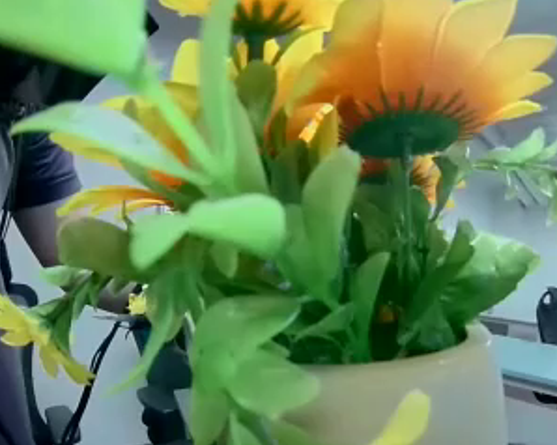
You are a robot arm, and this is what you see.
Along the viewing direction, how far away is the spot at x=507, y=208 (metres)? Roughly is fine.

3.25

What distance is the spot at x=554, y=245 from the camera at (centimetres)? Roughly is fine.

253

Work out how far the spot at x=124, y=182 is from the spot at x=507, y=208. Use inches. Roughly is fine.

171

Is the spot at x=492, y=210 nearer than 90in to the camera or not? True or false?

false

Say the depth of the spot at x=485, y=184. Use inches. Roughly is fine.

128

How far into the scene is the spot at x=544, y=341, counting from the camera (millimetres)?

1101

